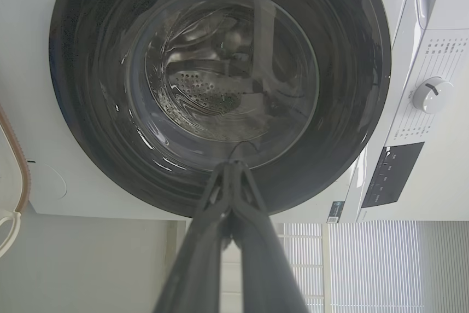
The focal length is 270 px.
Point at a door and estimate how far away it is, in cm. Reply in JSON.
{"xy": [105, 128], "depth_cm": 43.7}
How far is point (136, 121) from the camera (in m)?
0.46
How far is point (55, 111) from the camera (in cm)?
46.5
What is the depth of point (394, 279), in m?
1.76
